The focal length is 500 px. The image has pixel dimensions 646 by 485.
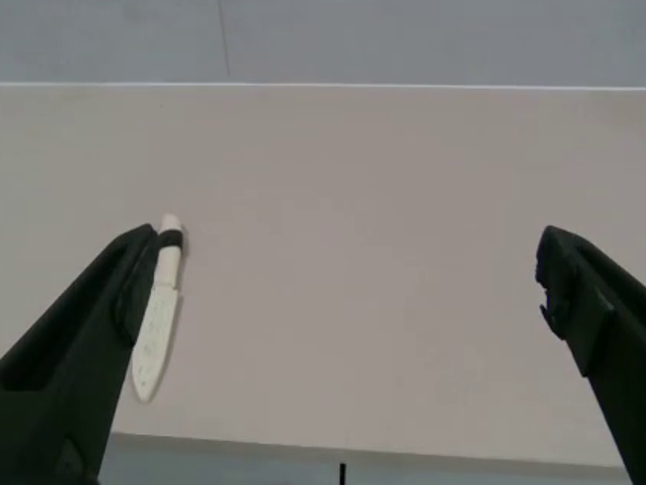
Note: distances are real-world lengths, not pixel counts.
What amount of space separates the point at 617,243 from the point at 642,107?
29.1 centimetres

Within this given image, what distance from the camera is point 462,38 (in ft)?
2.41

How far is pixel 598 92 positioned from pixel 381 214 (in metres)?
0.40

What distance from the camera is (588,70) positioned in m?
0.75

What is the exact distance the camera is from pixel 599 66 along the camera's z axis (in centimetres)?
74.8

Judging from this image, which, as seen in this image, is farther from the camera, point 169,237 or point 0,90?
point 0,90

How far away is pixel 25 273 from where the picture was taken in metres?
0.40

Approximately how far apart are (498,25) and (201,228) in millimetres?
544

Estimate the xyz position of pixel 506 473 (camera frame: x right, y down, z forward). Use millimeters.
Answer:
(112, 142, 301)

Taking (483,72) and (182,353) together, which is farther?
(483,72)

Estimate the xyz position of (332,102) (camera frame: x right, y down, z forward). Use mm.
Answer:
(12, -173, 621)

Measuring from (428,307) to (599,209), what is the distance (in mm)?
217

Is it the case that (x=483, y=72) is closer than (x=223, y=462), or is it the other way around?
(x=223, y=462)

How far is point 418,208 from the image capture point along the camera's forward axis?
0.47m

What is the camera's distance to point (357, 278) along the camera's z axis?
40.4cm

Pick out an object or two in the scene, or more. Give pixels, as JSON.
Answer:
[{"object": "knife", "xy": [156, 308]}]

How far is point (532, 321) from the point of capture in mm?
375

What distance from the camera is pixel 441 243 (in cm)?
43.6
